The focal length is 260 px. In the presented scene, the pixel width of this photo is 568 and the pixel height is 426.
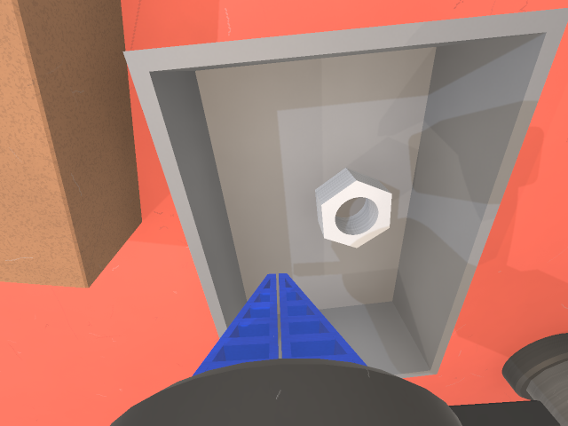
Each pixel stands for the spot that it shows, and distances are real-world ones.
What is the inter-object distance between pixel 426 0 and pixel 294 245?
0.145 meters

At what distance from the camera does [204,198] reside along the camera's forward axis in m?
0.115

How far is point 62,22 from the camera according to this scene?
0.080 meters

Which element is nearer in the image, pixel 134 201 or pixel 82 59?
pixel 82 59

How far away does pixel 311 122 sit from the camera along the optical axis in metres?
0.137

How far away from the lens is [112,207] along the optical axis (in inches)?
4.88

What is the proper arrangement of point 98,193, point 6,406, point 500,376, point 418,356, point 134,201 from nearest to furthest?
point 98,193 → point 134,201 → point 418,356 → point 6,406 → point 500,376

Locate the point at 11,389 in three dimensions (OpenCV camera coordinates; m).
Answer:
(-0.255, 0.165, 0.240)

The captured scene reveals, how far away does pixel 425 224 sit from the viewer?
0.491 feet

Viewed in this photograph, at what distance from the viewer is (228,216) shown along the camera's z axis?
0.530 feet

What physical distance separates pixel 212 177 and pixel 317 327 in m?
0.089

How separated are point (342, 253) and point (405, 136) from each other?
0.281ft

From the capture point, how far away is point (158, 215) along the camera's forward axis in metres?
0.162

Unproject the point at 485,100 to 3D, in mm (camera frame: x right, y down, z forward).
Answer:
(78, -43, 99)

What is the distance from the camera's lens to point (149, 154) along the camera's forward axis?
5.63 inches

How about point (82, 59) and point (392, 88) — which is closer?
point (82, 59)

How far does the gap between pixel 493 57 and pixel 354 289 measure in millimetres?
160

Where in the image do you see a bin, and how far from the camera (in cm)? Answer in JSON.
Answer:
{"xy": [366, 123], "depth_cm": 13.9}

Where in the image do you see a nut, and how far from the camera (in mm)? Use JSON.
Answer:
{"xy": [360, 221], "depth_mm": 159}
